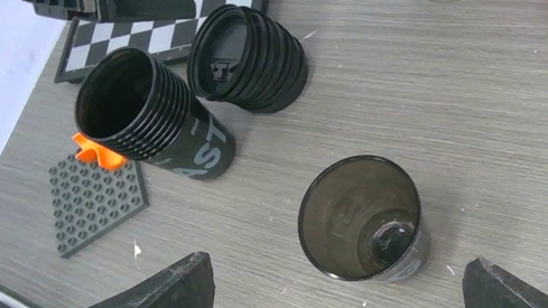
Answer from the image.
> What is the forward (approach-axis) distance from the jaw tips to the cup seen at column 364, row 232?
6.3 in.
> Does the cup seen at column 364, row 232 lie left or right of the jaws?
Right.
